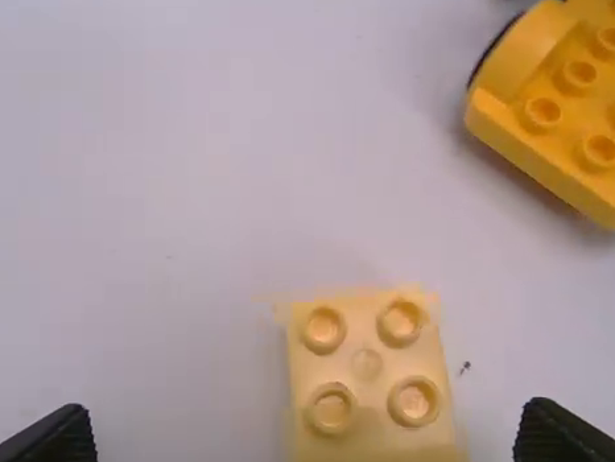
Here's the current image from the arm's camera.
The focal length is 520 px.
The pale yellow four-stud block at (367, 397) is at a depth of 103 millimetres.
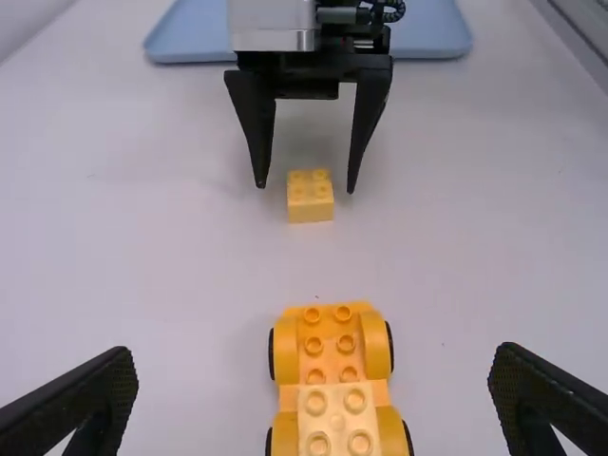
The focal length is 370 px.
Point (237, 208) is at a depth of 276 millimetres.
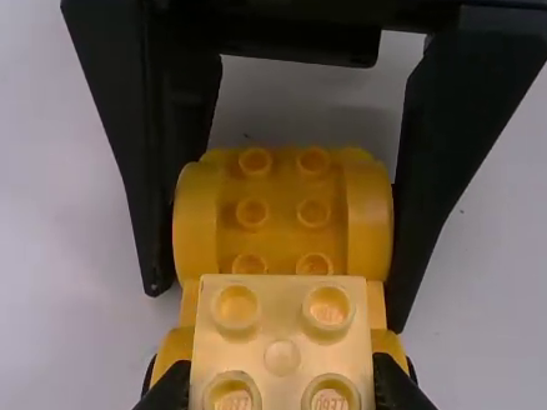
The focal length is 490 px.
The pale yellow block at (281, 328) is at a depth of 87 millimetres.
